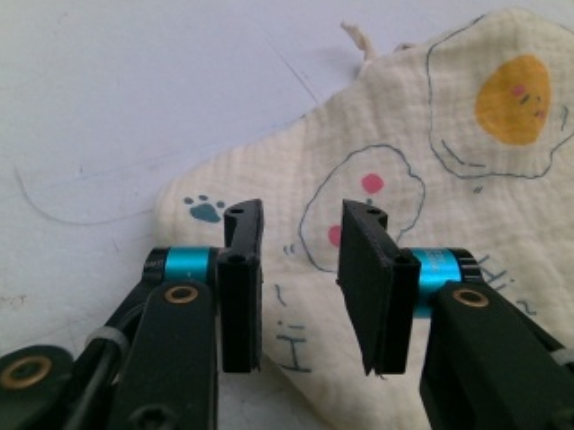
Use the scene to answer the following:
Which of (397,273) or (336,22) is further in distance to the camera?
(336,22)

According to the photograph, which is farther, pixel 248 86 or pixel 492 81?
pixel 248 86

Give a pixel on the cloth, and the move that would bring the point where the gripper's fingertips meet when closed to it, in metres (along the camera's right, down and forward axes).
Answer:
[492, 180], offset (0.079, -0.021, 0.045)

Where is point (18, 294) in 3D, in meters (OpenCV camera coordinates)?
(-0.087, 0.026, 0.121)

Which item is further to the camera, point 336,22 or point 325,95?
point 336,22

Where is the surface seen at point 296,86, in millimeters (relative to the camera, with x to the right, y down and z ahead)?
(5, -70, 214)

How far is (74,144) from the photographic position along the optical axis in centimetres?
15.9

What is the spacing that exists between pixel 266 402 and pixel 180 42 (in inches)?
7.40

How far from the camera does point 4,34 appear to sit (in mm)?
185

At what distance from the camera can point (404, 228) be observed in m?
0.146

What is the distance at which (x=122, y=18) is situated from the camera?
21.3 centimetres

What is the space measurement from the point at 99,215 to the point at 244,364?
9.6 cm

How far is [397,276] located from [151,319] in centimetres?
4.4

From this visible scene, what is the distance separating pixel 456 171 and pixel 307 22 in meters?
0.154

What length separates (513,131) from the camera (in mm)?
162

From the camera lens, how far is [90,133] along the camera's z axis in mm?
164

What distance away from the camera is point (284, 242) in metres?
0.136

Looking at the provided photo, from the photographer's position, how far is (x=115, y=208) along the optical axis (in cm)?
14.7
